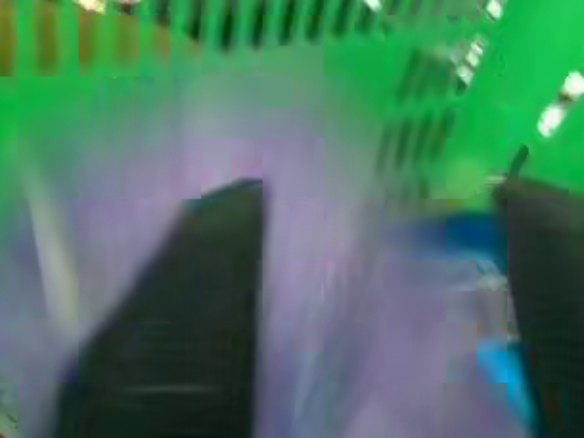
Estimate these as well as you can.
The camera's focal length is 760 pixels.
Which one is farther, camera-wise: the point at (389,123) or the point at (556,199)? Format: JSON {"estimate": "point at (389,123)"}
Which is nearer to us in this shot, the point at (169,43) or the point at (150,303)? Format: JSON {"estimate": "point at (150,303)"}
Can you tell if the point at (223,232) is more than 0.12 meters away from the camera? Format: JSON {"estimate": false}
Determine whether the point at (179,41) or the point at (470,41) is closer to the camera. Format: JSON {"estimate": "point at (179,41)"}
